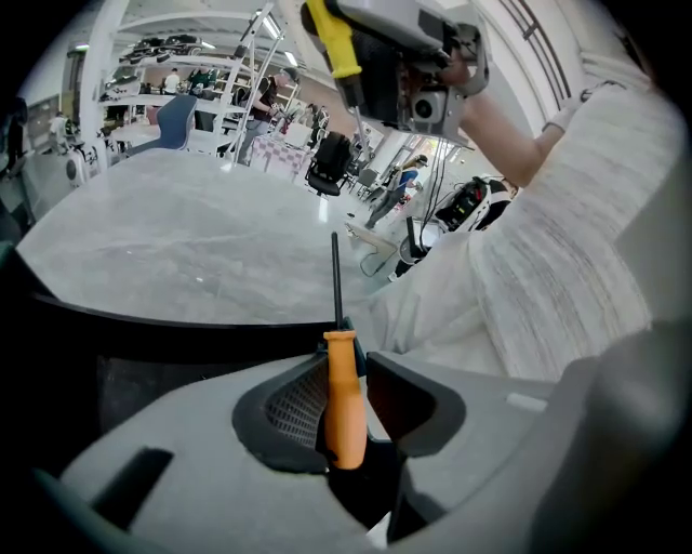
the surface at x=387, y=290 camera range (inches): 11.7
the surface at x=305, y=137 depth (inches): 66.0
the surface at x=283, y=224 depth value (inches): 12.2
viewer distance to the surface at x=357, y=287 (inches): 11.8
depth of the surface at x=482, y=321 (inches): 5.9
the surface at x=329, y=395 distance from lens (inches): 3.5
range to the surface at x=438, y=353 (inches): 7.3
